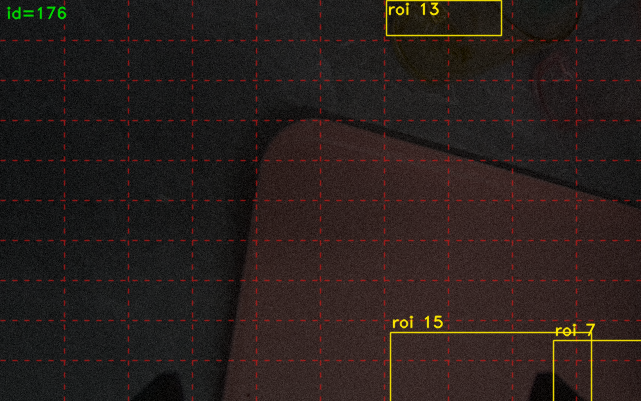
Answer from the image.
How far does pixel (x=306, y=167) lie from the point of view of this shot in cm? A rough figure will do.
around 23 centimeters
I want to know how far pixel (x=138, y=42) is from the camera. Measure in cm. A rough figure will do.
around 21 centimeters
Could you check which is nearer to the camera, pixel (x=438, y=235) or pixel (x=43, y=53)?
pixel (x=43, y=53)
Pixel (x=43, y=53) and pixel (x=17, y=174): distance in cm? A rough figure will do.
around 5 centimeters
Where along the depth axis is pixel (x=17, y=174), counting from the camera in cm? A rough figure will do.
around 19 centimeters
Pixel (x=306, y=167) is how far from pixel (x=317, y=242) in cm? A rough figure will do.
around 4 centimeters
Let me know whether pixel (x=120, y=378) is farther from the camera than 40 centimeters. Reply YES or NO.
NO
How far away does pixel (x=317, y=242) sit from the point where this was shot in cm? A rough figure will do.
around 23 centimeters
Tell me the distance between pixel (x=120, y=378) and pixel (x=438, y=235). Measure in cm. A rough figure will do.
around 18 centimeters
